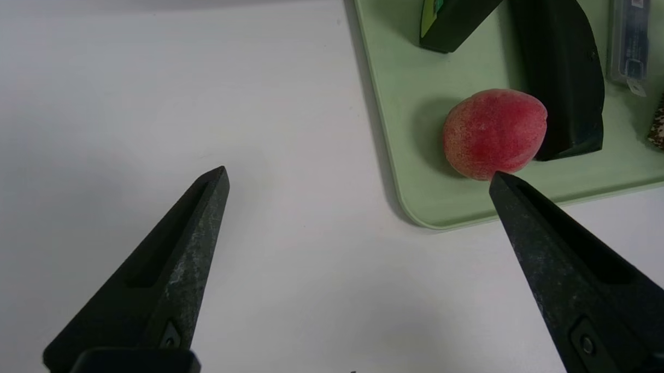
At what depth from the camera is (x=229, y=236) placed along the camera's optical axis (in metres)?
0.27

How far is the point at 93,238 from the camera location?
0.26 metres

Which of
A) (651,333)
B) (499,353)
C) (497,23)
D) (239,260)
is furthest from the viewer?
(497,23)

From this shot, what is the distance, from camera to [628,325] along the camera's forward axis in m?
0.06

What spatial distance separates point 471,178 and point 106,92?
1.019 feet

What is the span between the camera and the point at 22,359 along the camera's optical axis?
23.4cm

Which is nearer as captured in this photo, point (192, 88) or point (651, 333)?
point (651, 333)

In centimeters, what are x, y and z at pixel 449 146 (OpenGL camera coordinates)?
(9.3, 3.2, -28.0)

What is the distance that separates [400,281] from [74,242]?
24.8 centimetres

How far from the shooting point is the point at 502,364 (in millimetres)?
288

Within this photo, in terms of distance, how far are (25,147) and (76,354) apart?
27.5cm

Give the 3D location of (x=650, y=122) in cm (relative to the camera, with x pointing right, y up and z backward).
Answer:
(32.3, 6.5, -35.6)

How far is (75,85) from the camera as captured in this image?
273 mm

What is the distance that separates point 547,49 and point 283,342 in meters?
0.33

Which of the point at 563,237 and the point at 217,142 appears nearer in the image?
the point at 563,237

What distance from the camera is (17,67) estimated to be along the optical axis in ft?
0.88

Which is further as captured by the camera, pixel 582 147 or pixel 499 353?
pixel 582 147

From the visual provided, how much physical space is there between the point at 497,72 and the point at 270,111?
0.22m

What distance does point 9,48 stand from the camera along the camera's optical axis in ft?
0.89

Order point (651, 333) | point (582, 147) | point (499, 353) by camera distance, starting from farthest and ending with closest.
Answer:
point (582, 147) > point (499, 353) > point (651, 333)

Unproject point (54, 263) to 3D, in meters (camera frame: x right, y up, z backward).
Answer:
(-0.198, -0.055, -0.248)

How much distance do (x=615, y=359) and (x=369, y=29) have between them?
31.2cm

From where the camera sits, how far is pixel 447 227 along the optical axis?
0.29 meters
